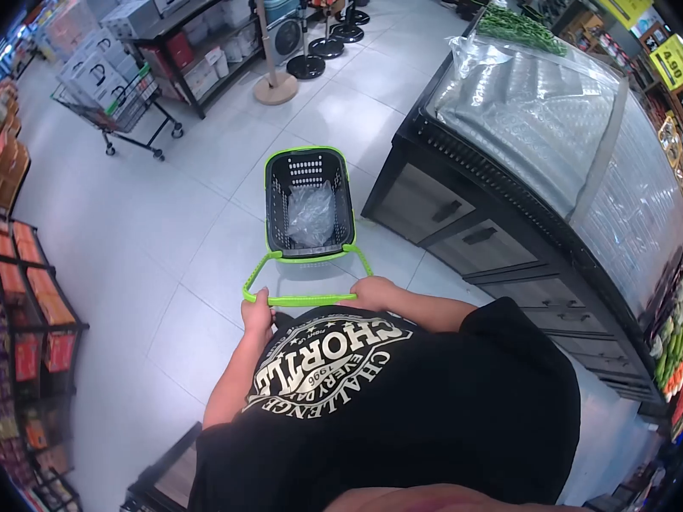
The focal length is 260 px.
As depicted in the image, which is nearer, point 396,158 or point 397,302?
point 397,302

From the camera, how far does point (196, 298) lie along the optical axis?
4.539 feet

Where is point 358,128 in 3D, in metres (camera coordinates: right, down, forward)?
(0.110, -0.838, 1.594)

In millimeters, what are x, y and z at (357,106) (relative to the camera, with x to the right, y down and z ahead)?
(107, -1029, 1607)

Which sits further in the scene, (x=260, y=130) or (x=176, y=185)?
(x=260, y=130)

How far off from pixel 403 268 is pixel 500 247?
0.620m

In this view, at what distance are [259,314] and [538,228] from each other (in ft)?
2.922

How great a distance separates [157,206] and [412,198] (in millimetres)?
1484

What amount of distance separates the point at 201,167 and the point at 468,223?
156.3 cm

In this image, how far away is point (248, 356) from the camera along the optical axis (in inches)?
18.34

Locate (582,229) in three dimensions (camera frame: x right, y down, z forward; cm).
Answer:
(79.9, -8.6, 59.2)

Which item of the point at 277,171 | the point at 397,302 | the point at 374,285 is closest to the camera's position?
the point at 397,302

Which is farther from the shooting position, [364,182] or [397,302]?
[364,182]

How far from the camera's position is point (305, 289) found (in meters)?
1.442

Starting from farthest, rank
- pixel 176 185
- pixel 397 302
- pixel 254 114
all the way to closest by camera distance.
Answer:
pixel 254 114
pixel 176 185
pixel 397 302

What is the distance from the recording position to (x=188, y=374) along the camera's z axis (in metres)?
1.316

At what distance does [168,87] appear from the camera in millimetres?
1176

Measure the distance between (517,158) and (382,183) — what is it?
0.561 metres

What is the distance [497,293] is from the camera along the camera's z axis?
1.308m

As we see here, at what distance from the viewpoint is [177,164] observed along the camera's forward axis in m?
1.407

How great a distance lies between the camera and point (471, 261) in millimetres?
1185

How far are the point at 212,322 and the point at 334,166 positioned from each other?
111.1 cm

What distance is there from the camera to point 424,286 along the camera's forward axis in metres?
1.482
